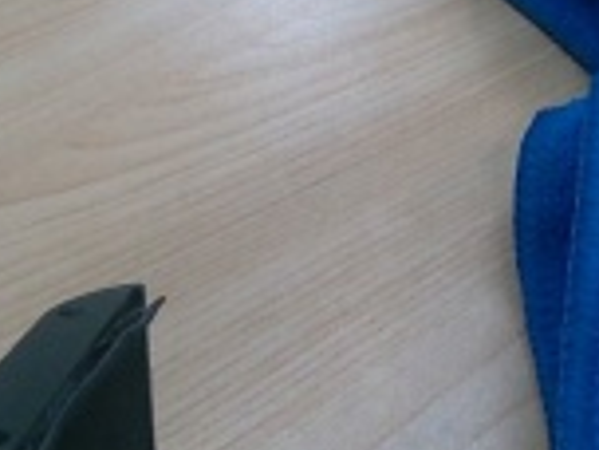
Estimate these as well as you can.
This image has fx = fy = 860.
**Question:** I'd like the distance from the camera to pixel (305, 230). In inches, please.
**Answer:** 7.2 inches

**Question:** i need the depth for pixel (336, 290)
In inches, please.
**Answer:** 6.8 inches

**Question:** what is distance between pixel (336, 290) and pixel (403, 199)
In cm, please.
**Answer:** 2.8 centimeters

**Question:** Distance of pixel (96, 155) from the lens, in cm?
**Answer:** 20.0 centimeters

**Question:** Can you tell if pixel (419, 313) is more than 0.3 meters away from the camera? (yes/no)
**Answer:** No

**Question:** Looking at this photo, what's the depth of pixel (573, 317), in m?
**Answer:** 0.134 meters

